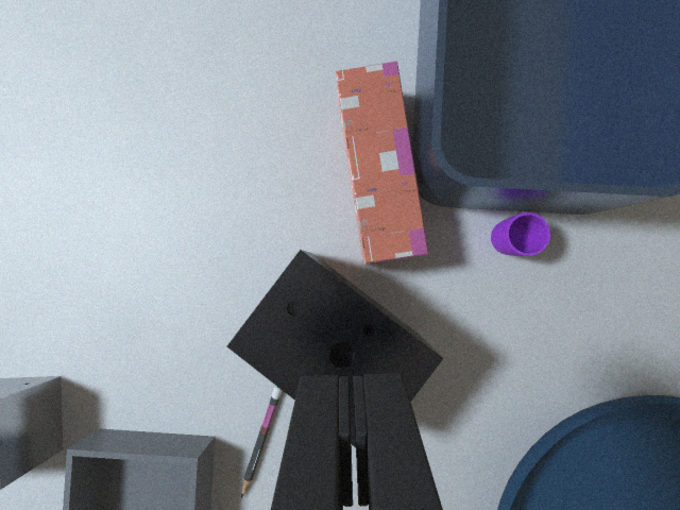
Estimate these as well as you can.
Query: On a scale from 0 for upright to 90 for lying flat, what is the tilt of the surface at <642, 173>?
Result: 0 deg
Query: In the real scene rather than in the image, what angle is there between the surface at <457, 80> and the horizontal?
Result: 0 deg
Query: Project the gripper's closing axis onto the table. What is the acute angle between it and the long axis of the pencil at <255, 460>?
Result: 69 deg
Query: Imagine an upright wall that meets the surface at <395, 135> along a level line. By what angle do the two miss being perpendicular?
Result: 0 deg
